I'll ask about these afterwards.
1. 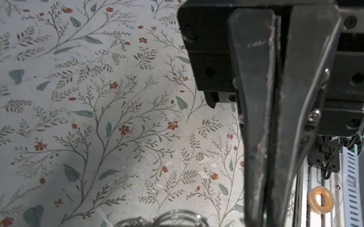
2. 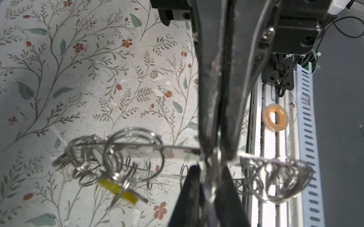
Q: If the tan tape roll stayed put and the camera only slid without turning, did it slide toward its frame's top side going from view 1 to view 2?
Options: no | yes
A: no
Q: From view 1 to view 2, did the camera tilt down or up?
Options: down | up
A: down
